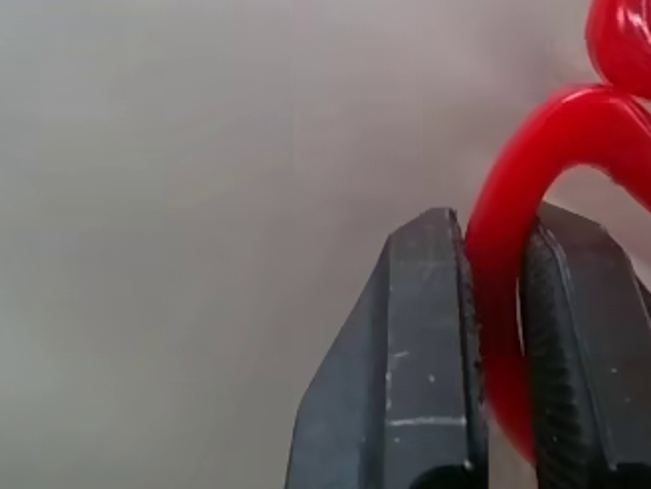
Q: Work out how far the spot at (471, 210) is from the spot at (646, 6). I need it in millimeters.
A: 33 mm
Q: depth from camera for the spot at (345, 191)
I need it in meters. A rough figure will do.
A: 0.10 m
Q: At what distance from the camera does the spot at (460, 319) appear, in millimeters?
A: 70 mm
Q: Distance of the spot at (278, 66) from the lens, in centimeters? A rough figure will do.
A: 11 cm
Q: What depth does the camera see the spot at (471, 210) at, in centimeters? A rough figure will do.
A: 10 cm
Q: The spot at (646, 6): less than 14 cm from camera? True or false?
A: true
